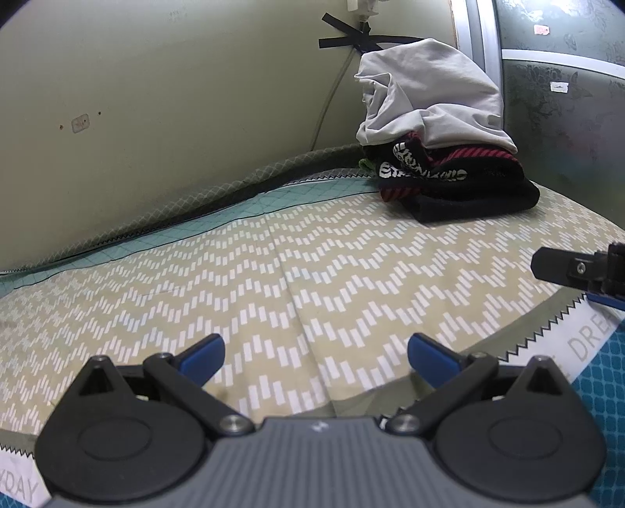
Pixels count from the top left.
Depth reading at the bed at column 312, row 273? Roughly is fine. Reply in plain English.
It's roughly 10 inches from the lens.
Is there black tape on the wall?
Yes, strips of black tape are stuck to the wall.
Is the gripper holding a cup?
No, there is no cup in the gripper.
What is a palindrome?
A palindrome is a word or phrase that reads the same forwards and backwards.
Need depth of the point at column 204, row 58 from the camera. Roughly is fine. Reply in plain English.
It's about 14 inches away.
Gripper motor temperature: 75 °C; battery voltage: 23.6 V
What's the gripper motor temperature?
75 °C
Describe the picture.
A black gripper with blue pads is in front of a beige and white patterned fabric surface, with a stack of folded dark and pale cloth near a plain wall.
